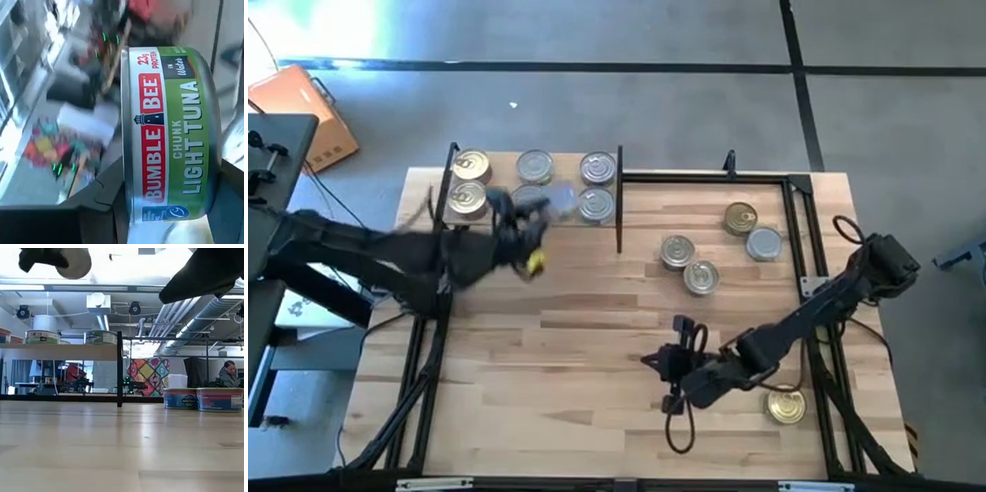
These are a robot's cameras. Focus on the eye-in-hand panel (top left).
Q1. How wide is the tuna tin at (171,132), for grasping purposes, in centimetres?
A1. Approximately 3.5 centimetres

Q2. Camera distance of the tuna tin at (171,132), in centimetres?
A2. Approximately 7.6 centimetres

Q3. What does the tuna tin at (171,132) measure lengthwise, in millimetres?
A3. Approximately 72 millimetres

